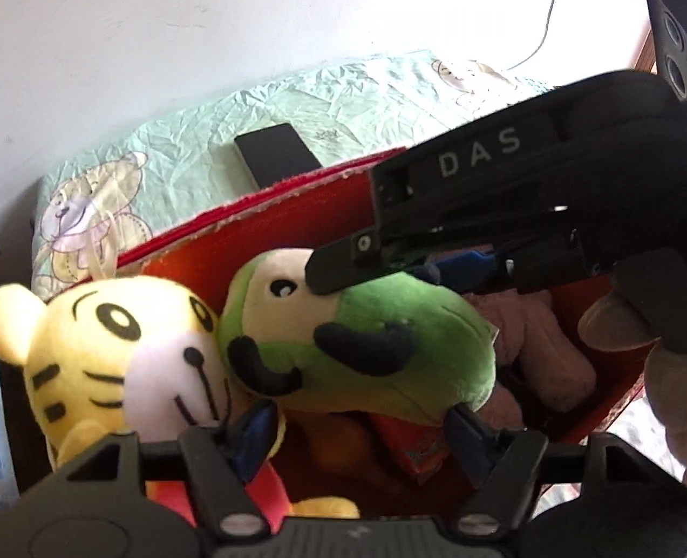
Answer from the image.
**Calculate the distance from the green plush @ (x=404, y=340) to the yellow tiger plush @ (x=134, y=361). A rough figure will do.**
10 cm

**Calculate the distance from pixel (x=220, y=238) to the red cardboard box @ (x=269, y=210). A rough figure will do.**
3 cm

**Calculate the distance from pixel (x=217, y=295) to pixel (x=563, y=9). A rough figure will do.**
102 cm

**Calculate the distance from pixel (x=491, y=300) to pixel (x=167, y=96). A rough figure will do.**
52 cm

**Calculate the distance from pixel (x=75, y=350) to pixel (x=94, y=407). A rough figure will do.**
2 cm

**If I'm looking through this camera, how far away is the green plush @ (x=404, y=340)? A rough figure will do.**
15 cm

